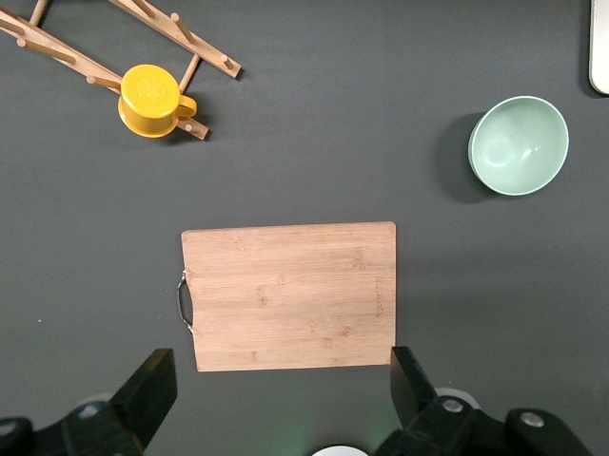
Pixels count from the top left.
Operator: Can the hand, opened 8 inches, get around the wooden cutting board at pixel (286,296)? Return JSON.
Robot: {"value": false}
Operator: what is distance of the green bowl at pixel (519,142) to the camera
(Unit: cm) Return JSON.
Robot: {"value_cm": 54.8}
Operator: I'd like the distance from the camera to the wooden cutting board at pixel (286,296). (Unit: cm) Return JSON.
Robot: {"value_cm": 58.8}
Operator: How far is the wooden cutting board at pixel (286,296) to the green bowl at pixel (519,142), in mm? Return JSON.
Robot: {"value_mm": 424}
